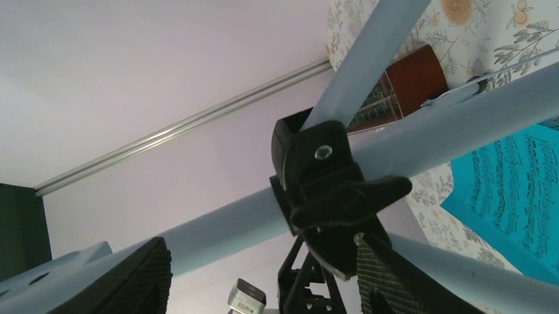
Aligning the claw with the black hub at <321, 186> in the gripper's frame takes 0.018 m to the right and 0.014 m up.
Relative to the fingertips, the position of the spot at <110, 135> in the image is higher.
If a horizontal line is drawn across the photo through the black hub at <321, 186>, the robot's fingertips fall below it.
